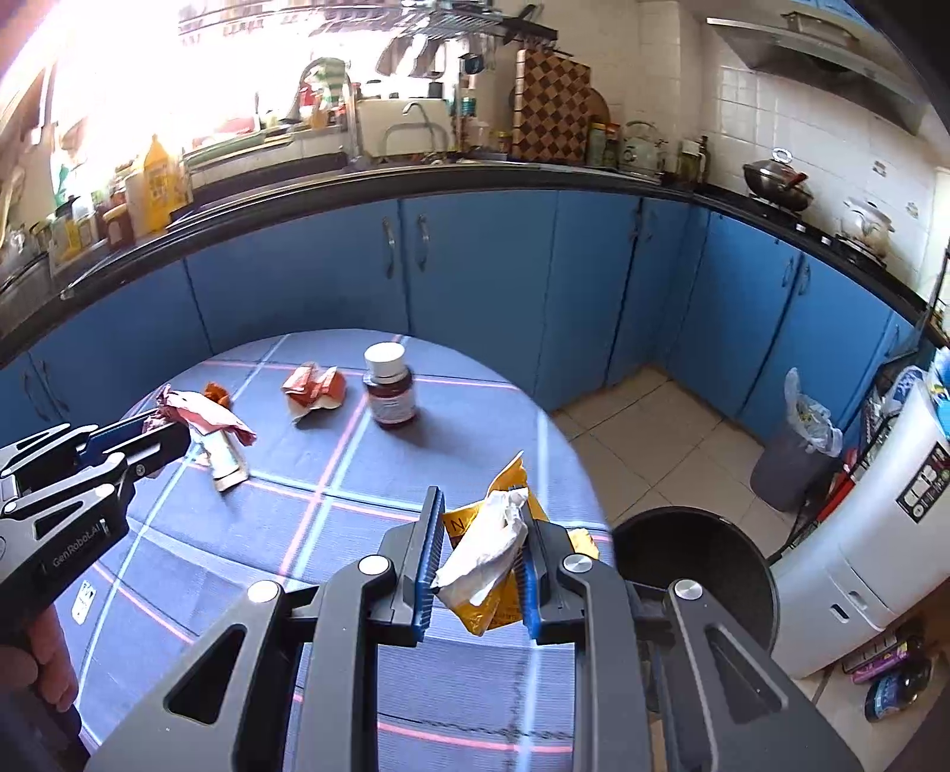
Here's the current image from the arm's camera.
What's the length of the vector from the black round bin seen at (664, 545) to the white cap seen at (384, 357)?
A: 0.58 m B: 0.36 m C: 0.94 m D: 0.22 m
B

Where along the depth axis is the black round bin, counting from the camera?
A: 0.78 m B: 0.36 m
B

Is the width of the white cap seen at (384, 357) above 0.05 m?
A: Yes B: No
B

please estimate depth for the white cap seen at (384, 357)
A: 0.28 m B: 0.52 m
A

